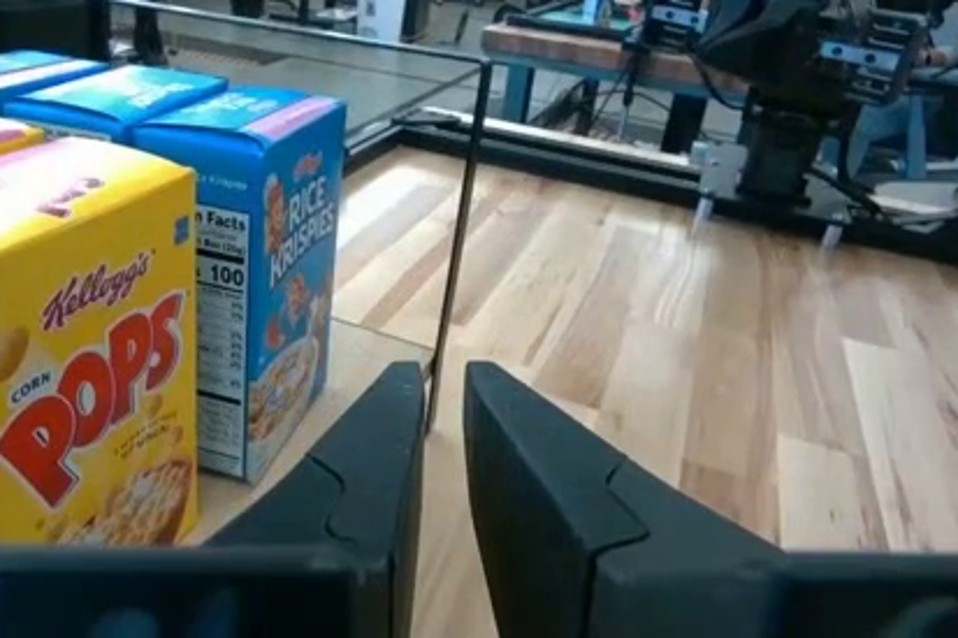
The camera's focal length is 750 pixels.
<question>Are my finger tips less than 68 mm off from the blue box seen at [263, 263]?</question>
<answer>no</answer>
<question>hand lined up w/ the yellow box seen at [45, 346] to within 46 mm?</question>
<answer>no</answer>
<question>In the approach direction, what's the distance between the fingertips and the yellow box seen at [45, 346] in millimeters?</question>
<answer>48 mm</answer>
